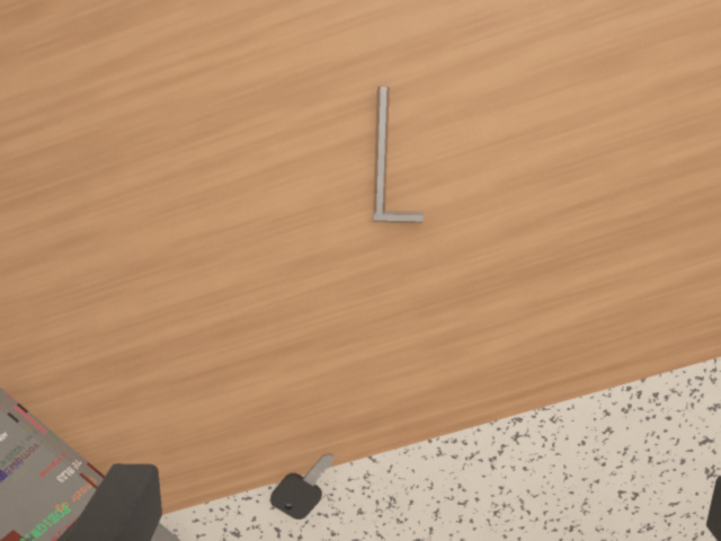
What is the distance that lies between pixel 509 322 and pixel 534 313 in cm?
1.3

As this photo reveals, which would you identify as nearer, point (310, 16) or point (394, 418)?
point (310, 16)

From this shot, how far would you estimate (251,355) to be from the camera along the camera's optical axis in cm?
30.6

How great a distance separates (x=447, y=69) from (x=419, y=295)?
103mm

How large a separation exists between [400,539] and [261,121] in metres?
0.233

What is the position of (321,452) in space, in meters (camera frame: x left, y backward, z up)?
(0.020, -0.324, -0.095)

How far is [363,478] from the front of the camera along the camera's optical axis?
1.082 ft

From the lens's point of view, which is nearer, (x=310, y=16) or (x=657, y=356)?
(x=310, y=16)

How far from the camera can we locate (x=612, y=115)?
0.272m

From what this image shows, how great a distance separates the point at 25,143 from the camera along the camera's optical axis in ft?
0.895

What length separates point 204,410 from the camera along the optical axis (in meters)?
0.316

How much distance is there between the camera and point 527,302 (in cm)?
29.9

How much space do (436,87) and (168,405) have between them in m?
0.201

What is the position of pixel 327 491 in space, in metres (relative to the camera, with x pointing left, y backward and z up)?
(0.018, -0.332, -0.118)

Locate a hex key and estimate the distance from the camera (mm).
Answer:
(381, 167), 273 mm

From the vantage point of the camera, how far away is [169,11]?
0.257m

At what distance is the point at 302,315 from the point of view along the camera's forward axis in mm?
300
